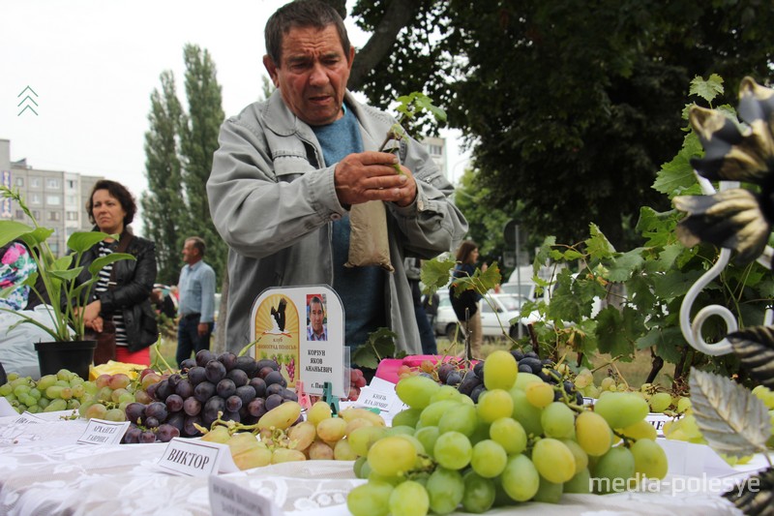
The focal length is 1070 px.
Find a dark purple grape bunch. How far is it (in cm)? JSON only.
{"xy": [221, 390], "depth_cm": 139.9}
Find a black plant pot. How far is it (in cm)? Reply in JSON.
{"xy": [66, 356], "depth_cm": 196.6}
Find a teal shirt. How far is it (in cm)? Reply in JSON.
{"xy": [352, 278], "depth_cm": 200.2}
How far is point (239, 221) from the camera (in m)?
1.836
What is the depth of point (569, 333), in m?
1.664
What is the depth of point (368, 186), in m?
1.732
